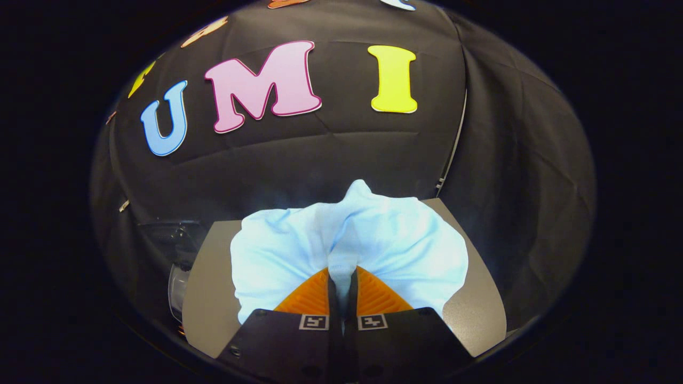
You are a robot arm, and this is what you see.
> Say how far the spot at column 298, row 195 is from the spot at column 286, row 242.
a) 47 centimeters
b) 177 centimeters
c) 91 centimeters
a) 47 centimeters
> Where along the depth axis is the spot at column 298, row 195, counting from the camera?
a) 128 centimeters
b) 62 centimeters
b) 62 centimeters
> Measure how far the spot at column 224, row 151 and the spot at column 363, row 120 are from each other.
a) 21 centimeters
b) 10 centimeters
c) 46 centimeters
c) 46 centimeters
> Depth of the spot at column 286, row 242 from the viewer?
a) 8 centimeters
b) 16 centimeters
b) 16 centimeters
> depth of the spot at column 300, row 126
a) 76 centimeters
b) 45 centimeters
b) 45 centimeters
